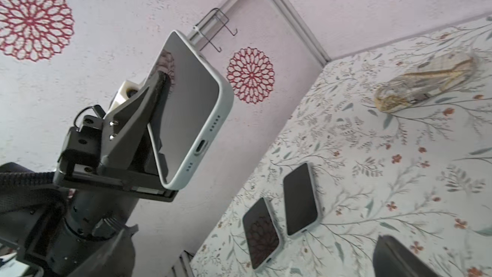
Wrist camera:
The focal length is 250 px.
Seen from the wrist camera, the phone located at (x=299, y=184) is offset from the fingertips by 4 inches right.
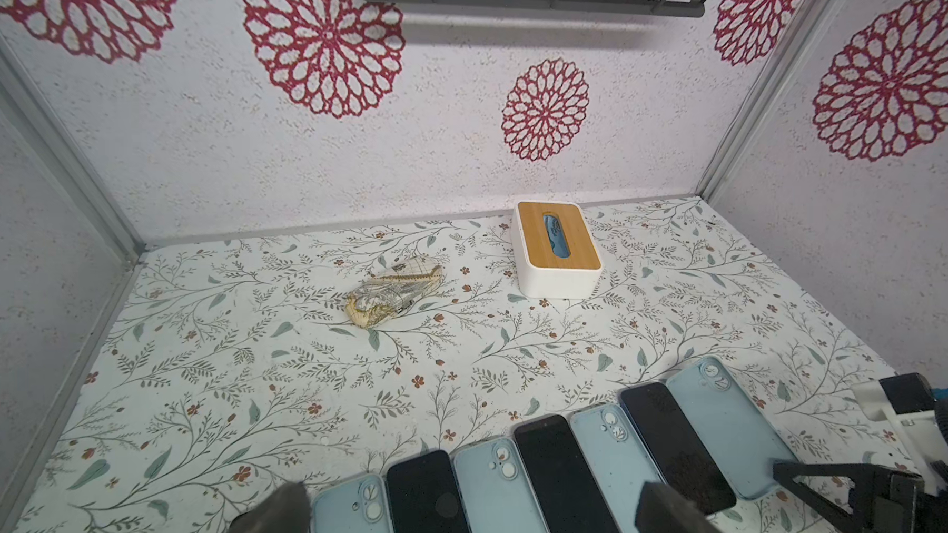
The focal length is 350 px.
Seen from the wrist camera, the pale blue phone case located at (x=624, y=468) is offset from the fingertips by 7 inches right.
